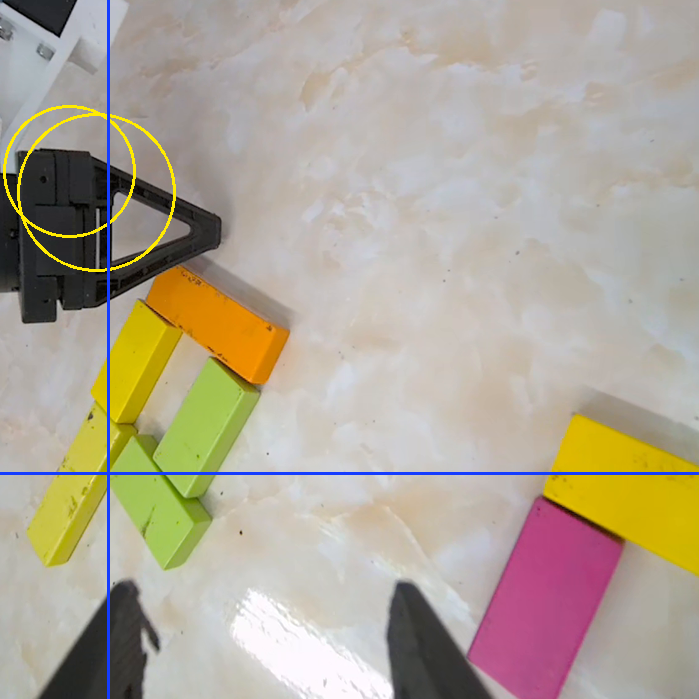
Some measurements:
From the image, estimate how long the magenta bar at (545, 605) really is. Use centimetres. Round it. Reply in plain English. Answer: 6 cm end to end.
